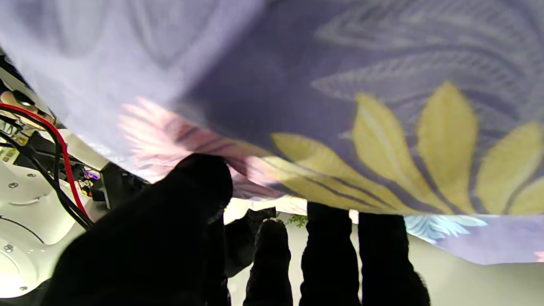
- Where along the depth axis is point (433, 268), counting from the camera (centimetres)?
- approx. 49.9 centimetres
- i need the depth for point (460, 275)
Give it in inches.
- approx. 18.3 inches
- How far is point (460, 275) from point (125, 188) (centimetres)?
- approx. 50.7 centimetres
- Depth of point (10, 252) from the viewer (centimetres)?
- approx. 22.1 centimetres
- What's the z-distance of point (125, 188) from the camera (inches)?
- approx. 9.5 inches
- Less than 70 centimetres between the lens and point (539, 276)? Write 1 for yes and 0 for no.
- 1
